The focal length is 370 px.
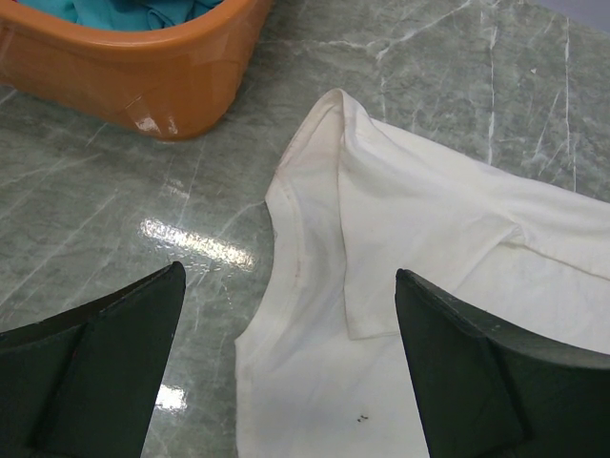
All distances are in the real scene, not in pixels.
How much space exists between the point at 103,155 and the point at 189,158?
0.07 m

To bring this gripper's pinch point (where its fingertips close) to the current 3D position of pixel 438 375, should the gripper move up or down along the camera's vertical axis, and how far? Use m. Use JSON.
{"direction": "down", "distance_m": 0.022}

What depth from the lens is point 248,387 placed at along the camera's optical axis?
313 millimetres

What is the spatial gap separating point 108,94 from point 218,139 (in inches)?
4.56

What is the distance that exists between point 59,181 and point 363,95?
0.29 m

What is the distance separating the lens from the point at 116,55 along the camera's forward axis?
17.8 centimetres

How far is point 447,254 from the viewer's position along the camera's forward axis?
0.36m

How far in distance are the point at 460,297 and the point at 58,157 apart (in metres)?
0.39

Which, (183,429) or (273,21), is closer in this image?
(183,429)

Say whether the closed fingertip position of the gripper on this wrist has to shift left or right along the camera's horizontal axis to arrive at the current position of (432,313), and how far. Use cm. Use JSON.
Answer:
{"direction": "right", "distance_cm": 4.3}

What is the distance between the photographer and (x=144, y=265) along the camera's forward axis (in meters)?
0.32

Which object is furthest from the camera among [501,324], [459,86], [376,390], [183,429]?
[459,86]

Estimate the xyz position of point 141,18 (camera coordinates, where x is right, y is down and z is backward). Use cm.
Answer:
(-11.2, -14.7, -25.5)

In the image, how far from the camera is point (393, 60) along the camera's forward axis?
0.40 metres

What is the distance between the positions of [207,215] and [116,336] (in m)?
0.24

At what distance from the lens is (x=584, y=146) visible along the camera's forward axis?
42.6 centimetres

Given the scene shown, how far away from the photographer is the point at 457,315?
0.10 m

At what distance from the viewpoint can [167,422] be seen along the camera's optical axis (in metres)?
0.30

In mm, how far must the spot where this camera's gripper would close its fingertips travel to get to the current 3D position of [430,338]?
61

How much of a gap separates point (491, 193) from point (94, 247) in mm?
376

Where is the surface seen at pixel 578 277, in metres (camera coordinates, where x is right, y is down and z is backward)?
(0.290, 0.048, -0.390)

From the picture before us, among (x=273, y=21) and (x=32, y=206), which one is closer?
(x=32, y=206)

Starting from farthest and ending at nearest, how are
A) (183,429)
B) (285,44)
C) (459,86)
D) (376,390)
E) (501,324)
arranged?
(459,86) > (285,44) > (376,390) > (183,429) > (501,324)

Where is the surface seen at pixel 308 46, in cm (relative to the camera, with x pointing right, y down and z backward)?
(0.5, -19.1, -38.2)

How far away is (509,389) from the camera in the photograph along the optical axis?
0.218 ft

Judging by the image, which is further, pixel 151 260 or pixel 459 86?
pixel 459 86

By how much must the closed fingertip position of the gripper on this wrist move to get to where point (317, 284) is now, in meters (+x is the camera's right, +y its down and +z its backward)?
(0.019, 0.030, -0.188)
